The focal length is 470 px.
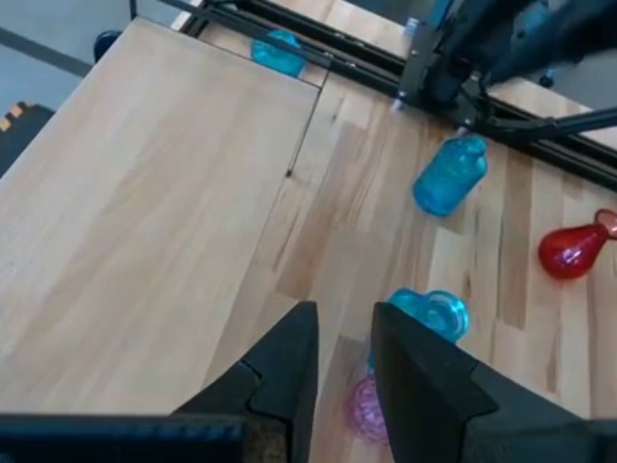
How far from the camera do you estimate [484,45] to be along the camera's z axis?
2.036 feet

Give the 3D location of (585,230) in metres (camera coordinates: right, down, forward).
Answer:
(0.344, -0.002, 0.581)

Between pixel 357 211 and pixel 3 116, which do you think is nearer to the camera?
pixel 357 211

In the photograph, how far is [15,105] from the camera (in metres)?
1.570

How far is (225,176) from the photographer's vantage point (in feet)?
1.312

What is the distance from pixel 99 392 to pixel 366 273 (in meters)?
0.338

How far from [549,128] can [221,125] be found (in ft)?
1.703

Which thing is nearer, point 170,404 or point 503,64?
point 503,64

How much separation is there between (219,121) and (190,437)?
16.41 inches

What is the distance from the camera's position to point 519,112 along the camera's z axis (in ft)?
2.483

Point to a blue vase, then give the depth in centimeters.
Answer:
[276, 52], 59.9 centimeters

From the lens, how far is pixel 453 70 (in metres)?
0.678

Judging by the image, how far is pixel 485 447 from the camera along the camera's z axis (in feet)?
0.177

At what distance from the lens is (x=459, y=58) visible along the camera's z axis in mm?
648

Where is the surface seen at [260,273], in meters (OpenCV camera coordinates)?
(-0.054, 0.047, 0.525)

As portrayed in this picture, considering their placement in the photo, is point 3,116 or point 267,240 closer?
point 267,240

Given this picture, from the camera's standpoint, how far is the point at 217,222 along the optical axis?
1.233ft

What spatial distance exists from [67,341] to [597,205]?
0.744m
